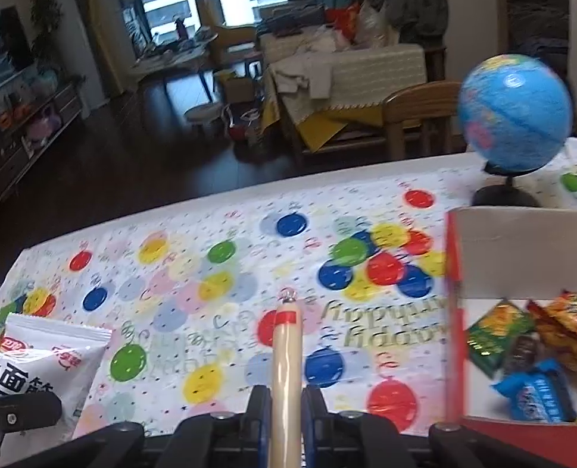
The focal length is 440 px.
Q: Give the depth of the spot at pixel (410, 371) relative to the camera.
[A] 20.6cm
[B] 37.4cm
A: B
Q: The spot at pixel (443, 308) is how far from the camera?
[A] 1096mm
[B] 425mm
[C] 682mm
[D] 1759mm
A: B
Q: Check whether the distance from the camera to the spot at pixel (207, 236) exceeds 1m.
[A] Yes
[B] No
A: B
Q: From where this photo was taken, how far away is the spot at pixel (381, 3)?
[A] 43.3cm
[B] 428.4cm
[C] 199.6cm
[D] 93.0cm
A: C
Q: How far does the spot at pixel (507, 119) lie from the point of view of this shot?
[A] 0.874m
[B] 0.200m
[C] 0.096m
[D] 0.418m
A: D
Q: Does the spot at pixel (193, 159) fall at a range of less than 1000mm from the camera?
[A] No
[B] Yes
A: A
